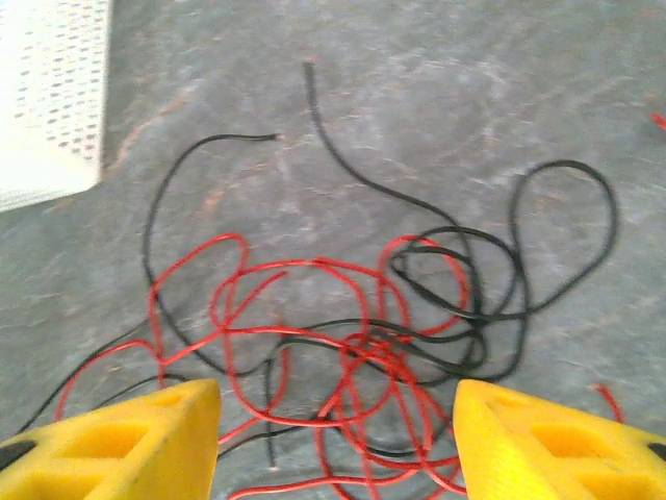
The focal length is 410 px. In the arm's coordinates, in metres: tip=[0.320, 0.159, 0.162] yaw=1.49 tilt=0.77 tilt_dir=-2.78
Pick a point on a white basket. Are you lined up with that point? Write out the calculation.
White basket: pixel (54, 41)
Going straight down, the gripper lands at: (438, 364)
Error right in the picture: about -0.251 m
Error up in the picture: about 0.226 m
Picture right, in the arm's axes = (cos(yaw), sin(yaw)) = (cos(1.49), sin(1.49)) = (0.081, 0.997)
Picture up, in the arm's axes = (-sin(yaw), cos(yaw)) = (-0.997, 0.081)
Move = error right * picture right + error up * picture up = -0.251 * (0.081, 0.997) + 0.226 * (-0.997, 0.081) = (-0.246, -0.232) m
Goal = tip + move = (0.320, 0.159) + (-0.246, -0.232) = (0.074, -0.073) m
Length of the move = sqrt((-0.246)^2 + (-0.232)^2) = 0.338 m
Lined up (within 0.02 m)? 0.338 >= 0.02, so no
